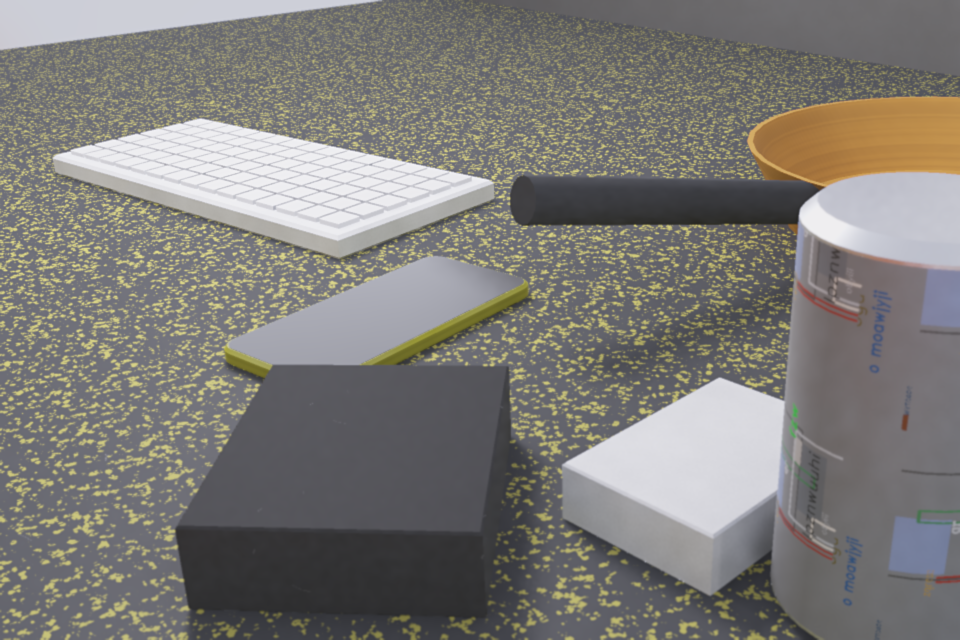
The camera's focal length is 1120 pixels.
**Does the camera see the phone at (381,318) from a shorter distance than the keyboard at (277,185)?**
Yes.

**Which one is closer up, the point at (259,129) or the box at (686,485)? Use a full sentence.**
Comparing the point at (259,129) with the box at (686,485), the nearer to the camera is the box at (686,485).

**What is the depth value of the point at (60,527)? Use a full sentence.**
Measured from the camera, the point at (60,527) is 38.2 cm away.

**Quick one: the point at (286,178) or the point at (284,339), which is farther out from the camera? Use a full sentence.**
Comparing the point at (284,339) with the point at (286,178), the object at greater depth is the point at (286,178).

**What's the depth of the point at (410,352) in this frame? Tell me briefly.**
The depth of the point at (410,352) is 49.2 cm.

